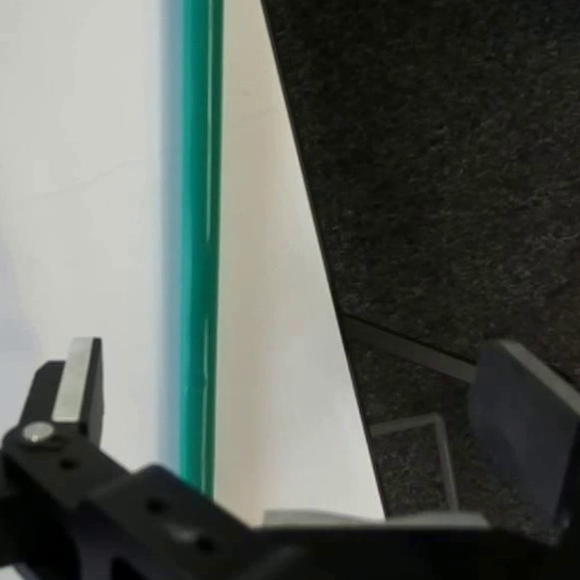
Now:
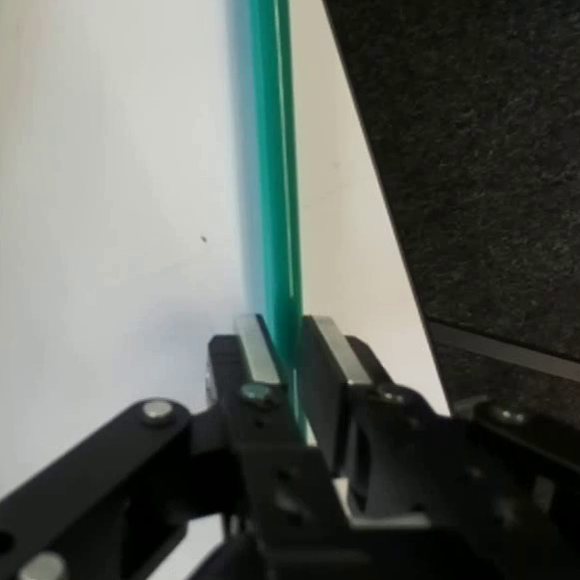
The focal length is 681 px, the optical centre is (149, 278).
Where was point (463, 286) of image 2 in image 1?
[424, 301]
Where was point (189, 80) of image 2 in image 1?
out of view
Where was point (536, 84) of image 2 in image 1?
[510, 107]
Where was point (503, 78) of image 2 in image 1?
[478, 98]
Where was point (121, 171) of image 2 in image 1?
[37, 78]
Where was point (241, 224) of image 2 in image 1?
[159, 146]
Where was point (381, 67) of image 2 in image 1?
[360, 76]
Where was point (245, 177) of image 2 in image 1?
[166, 96]
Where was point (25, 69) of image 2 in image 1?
out of view
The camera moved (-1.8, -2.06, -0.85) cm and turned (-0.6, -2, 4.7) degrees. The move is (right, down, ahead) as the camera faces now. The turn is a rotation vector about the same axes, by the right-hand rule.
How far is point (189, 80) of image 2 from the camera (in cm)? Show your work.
In image 1: out of view, so can't triangulate
Depth ≈ 16.6 cm
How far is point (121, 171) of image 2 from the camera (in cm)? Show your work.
In image 1: (37, 78)
Lens distortion: small
Corrected for the turn = (37, 78) rotated by (0.6, 2, -4.7) degrees = (45, 80)
Shift in y = 80 - 171 = -91 px
Pixels from centre = 80 - 278 = -198 px
Depth = (focal length × move down - pixels from centre × move ahead) / shift = (681 × (-2.06) - (-198) × (-0.85)) / (-91) = (-1402.86 - 168.3) / (-91) = -1571.16 / (-91) = 17.3 cm
